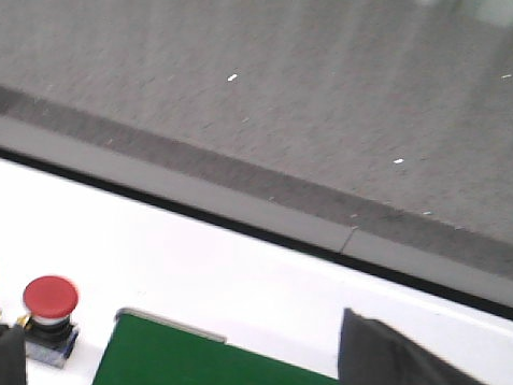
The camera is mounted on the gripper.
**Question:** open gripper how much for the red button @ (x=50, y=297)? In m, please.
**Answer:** About 0.037 m.

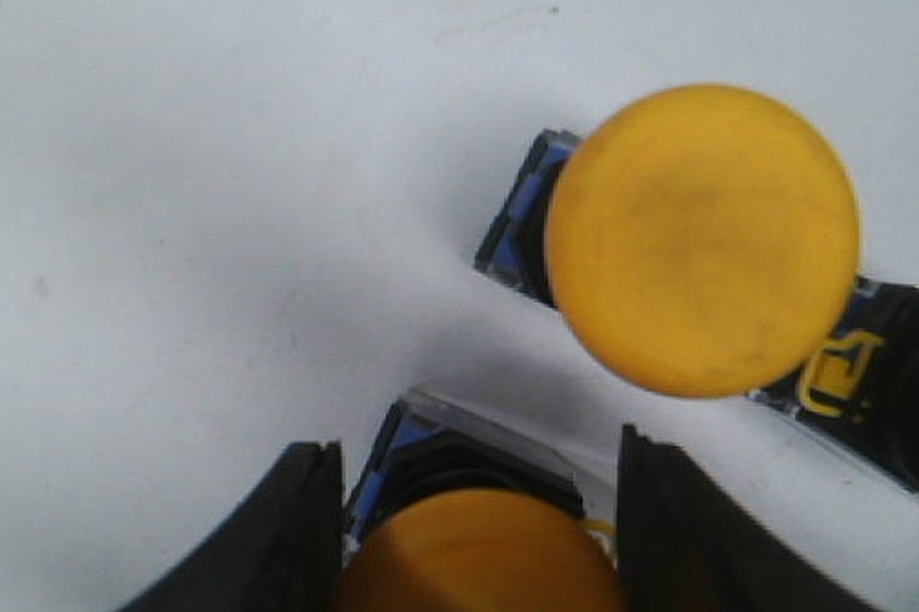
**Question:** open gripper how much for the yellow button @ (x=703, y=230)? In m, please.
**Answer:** About 0.038 m.

